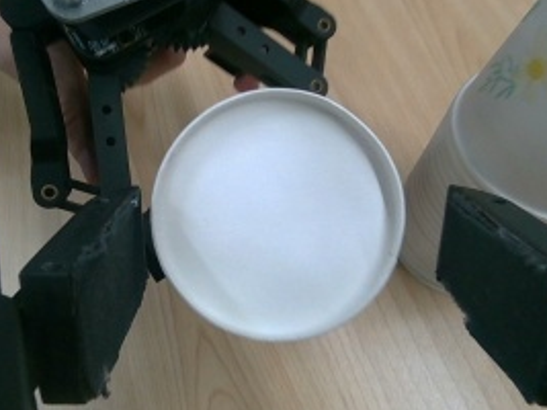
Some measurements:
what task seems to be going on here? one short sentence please a gripper seems to be getting ready to grab the round white object between its jaws.
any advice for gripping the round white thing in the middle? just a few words grip gently, don't crush it
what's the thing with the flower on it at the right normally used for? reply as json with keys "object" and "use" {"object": "cup", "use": "holding drinks"}
what is distance of the spot at column 312, row 310 to the camera
I need it in centimetres. 11.9 centimeters
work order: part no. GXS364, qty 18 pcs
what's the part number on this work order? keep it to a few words GXS364
